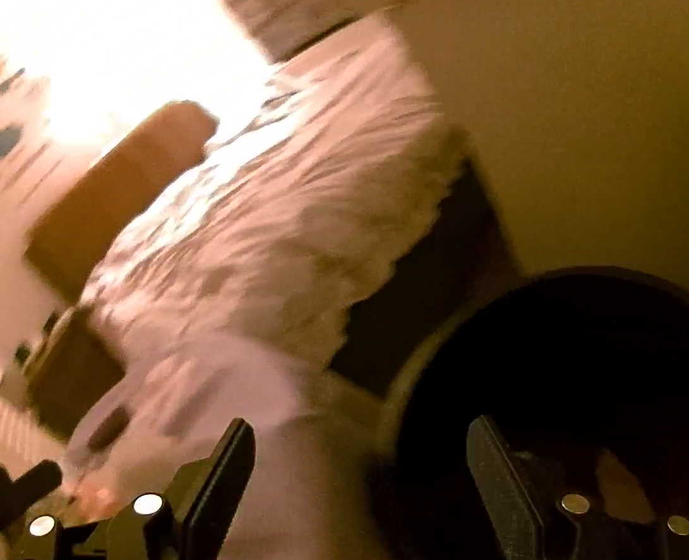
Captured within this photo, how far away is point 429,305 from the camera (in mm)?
787

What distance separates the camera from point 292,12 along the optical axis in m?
1.629

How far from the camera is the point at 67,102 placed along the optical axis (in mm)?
1929

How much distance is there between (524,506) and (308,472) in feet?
0.505

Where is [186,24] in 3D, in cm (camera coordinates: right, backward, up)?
(-97.7, -192.3, 162.9)

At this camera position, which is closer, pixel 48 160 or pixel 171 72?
pixel 48 160

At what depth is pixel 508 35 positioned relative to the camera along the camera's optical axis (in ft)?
1.034

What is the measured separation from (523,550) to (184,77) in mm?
2939

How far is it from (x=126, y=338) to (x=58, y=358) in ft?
4.466

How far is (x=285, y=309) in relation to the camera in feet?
1.929

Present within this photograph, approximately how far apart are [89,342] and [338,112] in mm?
1686

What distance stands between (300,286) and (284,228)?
4.88 inches

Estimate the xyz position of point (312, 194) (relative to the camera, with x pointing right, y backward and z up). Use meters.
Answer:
(-0.061, -0.730, 0.162)

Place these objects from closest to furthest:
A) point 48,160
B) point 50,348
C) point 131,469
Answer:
point 131,469, point 50,348, point 48,160

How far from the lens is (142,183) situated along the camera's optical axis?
7.347 ft

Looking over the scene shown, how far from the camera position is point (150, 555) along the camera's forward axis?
5.3 cm

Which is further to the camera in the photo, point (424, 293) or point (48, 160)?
point (48, 160)

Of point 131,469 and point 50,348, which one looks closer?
point 131,469

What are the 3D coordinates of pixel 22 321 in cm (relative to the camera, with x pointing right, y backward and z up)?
(-194.0, -175.6, -16.7)

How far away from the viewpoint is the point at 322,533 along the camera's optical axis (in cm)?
17.0

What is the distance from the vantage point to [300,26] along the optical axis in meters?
1.679

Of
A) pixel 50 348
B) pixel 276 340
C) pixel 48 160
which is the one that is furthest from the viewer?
pixel 48 160

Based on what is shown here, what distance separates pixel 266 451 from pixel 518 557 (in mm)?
179
